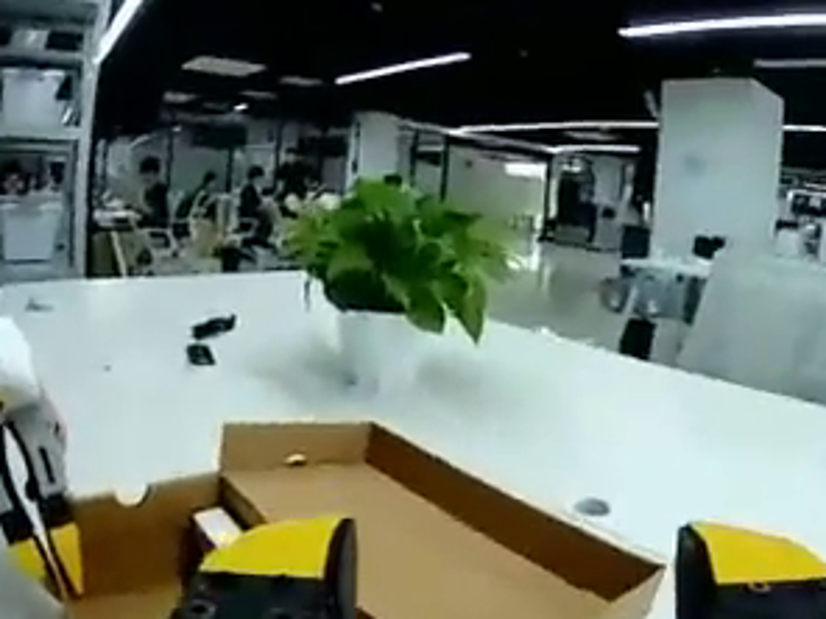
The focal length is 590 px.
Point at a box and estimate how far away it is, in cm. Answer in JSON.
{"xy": [484, 592], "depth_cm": 32.8}
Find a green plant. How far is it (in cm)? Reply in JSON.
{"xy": [389, 249], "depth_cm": 86.8}
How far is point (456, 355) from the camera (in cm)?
118.5
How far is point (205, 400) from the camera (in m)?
0.775
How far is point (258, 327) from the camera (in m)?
1.252
